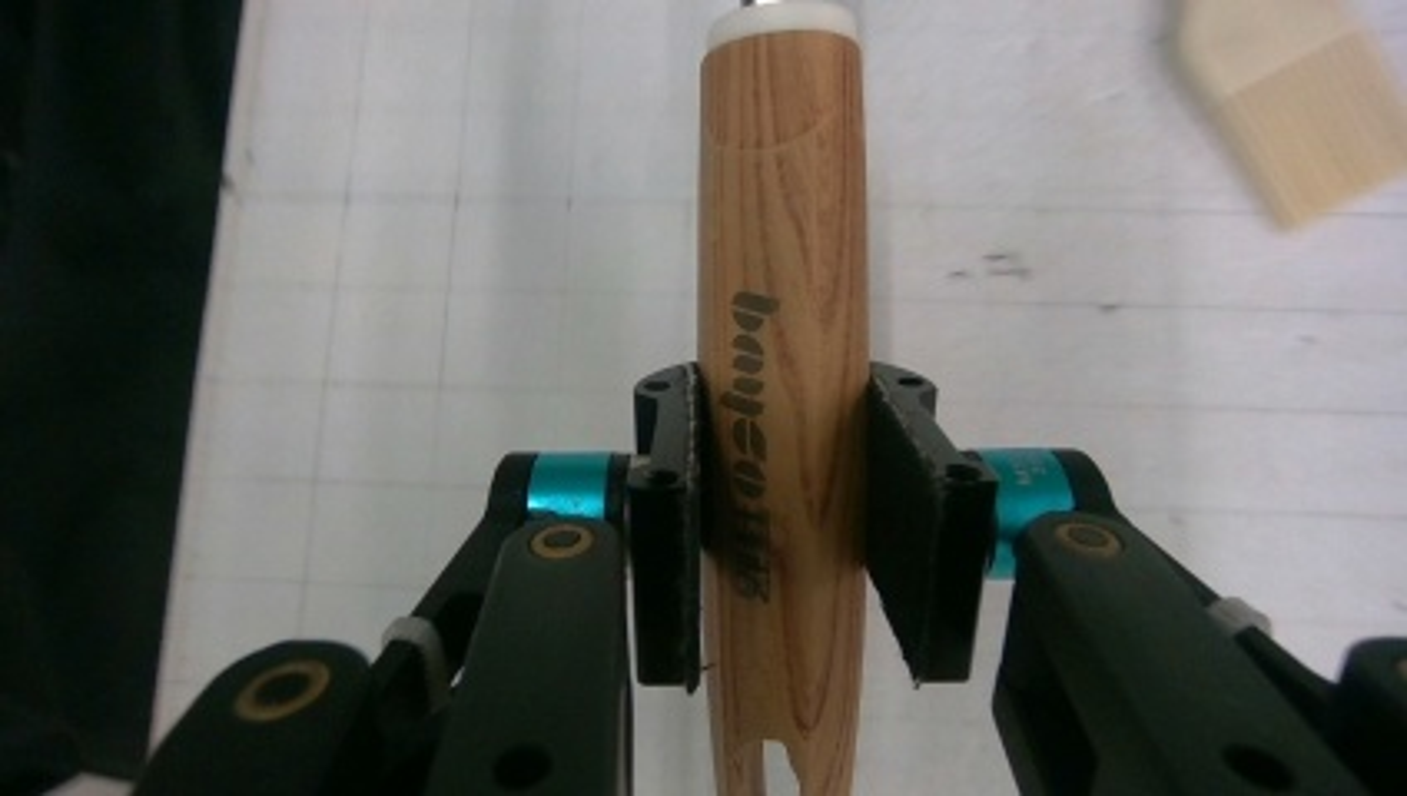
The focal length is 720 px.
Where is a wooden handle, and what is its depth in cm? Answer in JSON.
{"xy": [784, 296], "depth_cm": 8.1}
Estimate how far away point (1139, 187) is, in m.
0.14
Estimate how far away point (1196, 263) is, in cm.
14.1
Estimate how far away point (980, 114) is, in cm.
14.7
